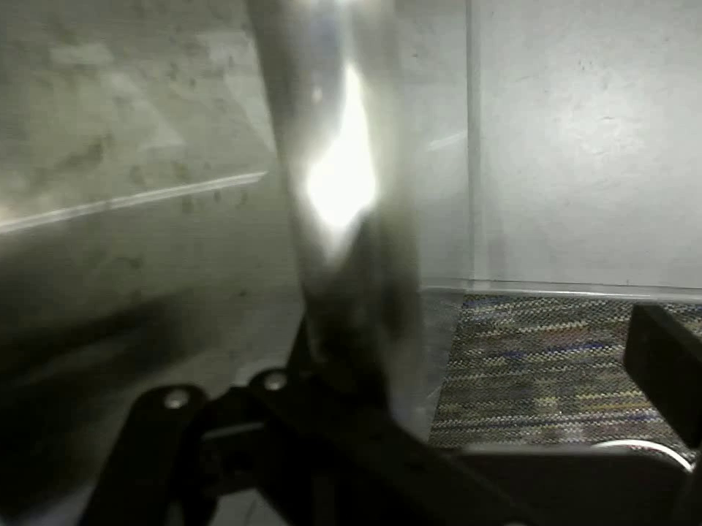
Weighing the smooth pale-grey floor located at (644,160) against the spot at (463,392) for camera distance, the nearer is the smooth pale-grey floor located at (644,160).
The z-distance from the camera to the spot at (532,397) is 99.0 centimetres.
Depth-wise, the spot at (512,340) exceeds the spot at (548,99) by 17.4 centimetres.
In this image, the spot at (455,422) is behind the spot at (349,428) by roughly 96.9 centimetres.
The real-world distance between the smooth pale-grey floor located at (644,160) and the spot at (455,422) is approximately 59.8 centimetres.
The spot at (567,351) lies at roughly 93.4 centimetres from the camera.
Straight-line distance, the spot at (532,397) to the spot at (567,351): 11.9 centimetres.
